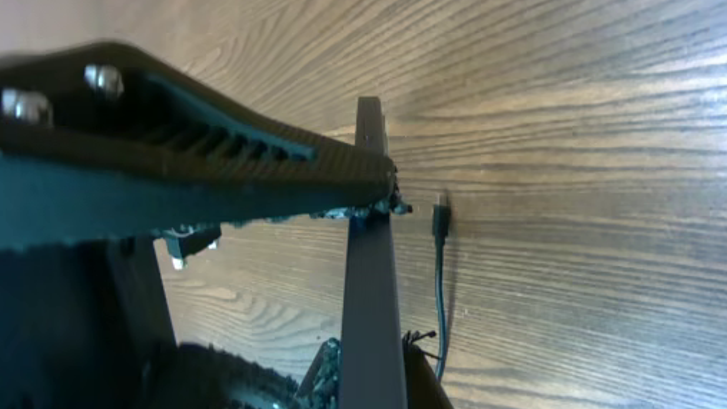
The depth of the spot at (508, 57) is 261 millimetres.
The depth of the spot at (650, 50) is 207 millimetres.
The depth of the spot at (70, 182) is 69 millimetres.
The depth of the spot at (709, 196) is 195 millimetres.
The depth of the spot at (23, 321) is 100 millimetres.
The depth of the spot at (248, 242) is 519 millimetres.
